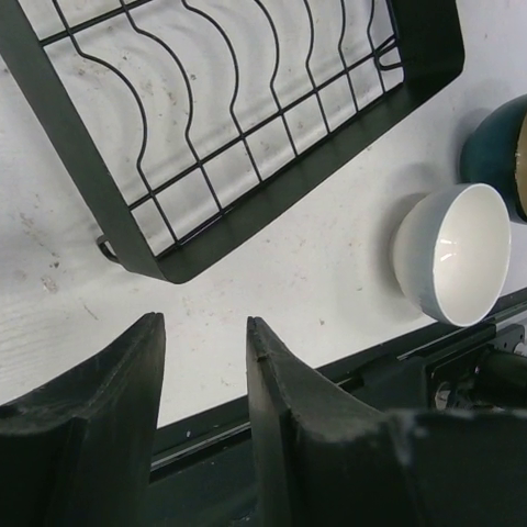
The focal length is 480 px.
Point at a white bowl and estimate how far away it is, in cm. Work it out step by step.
Location: (451, 244)
Endpoints: (451, 188), (451, 323)
Size in pixels = 323 - 188 = 135 px
True size ≈ 11.3 cm
Depth = focal length × true size / size in pixels = 480 × 11.3 / 135 = 40.2 cm
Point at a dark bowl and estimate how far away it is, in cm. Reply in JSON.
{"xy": [513, 154], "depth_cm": 40.1}
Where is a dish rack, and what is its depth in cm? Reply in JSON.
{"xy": [209, 101], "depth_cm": 30.4}
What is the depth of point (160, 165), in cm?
29.1
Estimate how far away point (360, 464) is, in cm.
4.1
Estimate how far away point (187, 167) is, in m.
0.301
